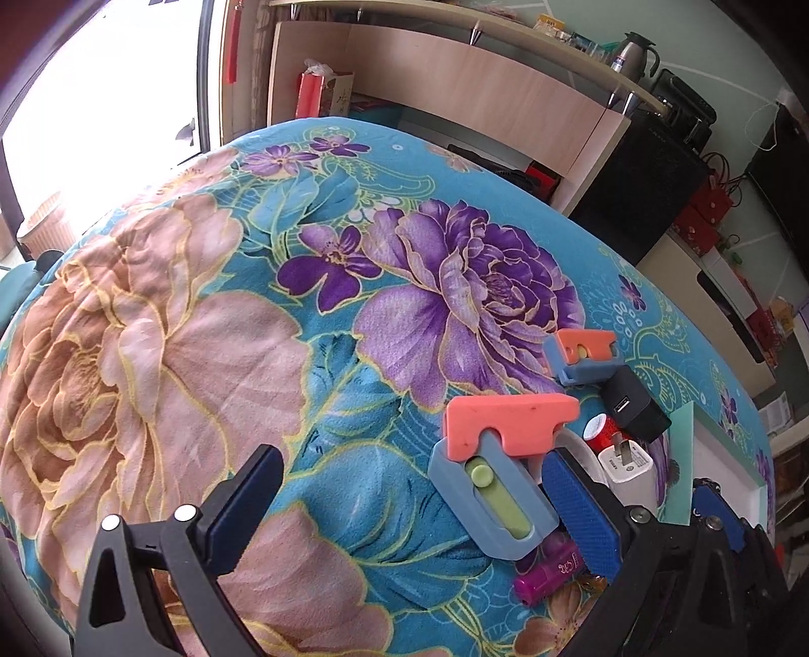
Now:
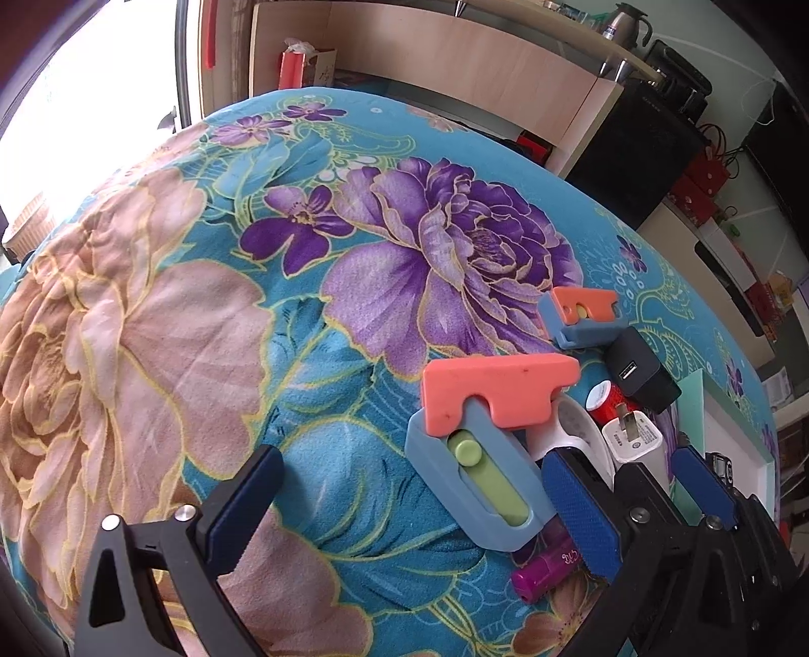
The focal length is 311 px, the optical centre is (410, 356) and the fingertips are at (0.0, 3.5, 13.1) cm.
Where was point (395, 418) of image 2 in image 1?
[419, 444]
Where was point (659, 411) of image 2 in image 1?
[650, 440]
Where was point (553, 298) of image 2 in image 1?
[557, 339]
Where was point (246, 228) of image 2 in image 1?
[283, 263]
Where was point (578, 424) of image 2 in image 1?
[576, 453]
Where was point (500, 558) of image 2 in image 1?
[505, 566]
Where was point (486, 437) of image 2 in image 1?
[497, 463]
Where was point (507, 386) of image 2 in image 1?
[517, 421]
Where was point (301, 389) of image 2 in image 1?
[338, 415]
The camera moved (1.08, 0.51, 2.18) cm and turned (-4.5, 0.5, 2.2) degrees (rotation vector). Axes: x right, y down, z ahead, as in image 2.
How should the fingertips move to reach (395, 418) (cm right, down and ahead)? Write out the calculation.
In image 1: (419, 444)
Lens distortion: small
With the camera's turn undone = (419, 444) rotated by (4.5, -0.5, -2.2) degrees = (419, 418)
Parallax in x = 419 − 395 = 24 px
Pixels from centre = 419 − 410 = 9 px
Depth = (focal length × move right − pixels from centre × move ahead) ÷ parallax = (311 × 1.08 − 9 × 2.18) ÷ 24 = (335.88 − 19.62) ÷ 24 = 316.26 ÷ 24 = 13.2 cm
Right of the camera = (x − centre x) × depth ÷ focal length = (395 − 410) × 13.2 ÷ 311 = -0.6 cm
Down from the camera = (y − centre y) × depth ÷ focal length = (418 − 356) × 13.2 ÷ 311 = 2.6 cm
From the fingertips = (right, down, depth) − fingertips = (-0.6, 2.6, 13.2) − (0.0, 3.5, 13.1) = (-0.6, -0.9, 0.1) cm
If I closed now, would that point be between the fingertips? yes
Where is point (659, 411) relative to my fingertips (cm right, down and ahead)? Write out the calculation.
In image 1: (650, 440)
Lens distortion: too large to triangulate
Estimated depth ≈ 16.0 cm
Right of the camera ≈ 17.0 cm
Down from the camera ≈ 3.8 cm
From the fingertips = (right, down, depth) − fingertips = (17.0, 3.8, 16.0) − (0.0, 3.5, 13.1) = (17.0, 0.3, 2.9) cm
If I closed now, would that point be between the fingertips? no
